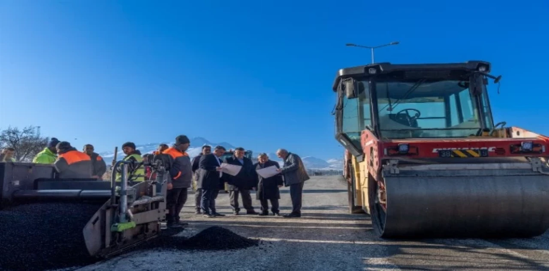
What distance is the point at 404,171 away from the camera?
5207 millimetres

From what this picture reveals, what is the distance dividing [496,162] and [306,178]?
4.68m

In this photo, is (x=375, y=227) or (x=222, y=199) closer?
(x=375, y=227)

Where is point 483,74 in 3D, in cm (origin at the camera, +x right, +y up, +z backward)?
(323, 94, -643)

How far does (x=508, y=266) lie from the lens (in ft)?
14.0

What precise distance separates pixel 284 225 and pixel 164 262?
332cm

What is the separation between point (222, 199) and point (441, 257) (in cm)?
1030

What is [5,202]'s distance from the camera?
537cm

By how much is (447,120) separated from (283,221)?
140 inches

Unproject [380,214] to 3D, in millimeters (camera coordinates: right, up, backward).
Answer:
(1571, -1172, -6184)

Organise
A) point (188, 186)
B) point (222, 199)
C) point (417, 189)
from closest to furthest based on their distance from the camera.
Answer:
point (417, 189)
point (188, 186)
point (222, 199)

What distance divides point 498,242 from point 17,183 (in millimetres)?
6379

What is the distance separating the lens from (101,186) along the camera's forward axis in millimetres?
5859

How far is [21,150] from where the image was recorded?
93.1ft

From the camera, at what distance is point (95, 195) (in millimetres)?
5180

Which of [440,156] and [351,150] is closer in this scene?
[440,156]

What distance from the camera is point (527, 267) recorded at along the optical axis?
13.9ft

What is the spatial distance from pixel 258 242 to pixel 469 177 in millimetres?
2861

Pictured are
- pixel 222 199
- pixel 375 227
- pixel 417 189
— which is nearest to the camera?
pixel 417 189

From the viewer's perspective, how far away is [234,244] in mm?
5391

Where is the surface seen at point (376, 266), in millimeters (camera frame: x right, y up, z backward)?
(1077, -1373, -4383)

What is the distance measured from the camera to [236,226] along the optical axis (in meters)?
7.46

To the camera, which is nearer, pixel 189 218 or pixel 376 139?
pixel 376 139
